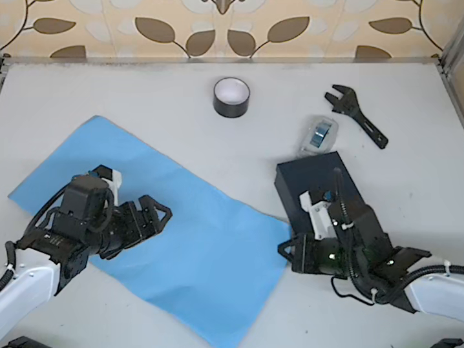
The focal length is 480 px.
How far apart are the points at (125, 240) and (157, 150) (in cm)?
31.3
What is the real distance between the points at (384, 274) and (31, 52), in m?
0.989
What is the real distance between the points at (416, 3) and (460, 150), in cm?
35.5
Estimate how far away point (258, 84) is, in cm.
117.7
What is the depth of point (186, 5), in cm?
113.3
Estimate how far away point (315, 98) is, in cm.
114.8
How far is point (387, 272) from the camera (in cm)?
64.8
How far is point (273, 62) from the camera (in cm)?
123.7
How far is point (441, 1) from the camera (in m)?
1.117
